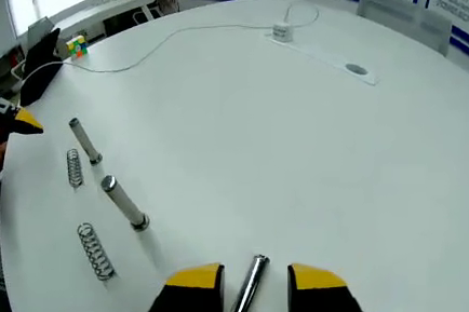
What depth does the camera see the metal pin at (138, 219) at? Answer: 155 mm
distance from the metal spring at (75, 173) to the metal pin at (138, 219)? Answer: 112 mm
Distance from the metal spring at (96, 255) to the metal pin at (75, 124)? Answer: 122 mm
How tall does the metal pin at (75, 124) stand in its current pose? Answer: 56 mm
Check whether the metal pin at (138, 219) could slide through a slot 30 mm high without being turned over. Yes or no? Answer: no
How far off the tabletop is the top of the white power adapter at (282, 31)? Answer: 39 mm
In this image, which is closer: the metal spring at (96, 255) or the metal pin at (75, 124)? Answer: the metal spring
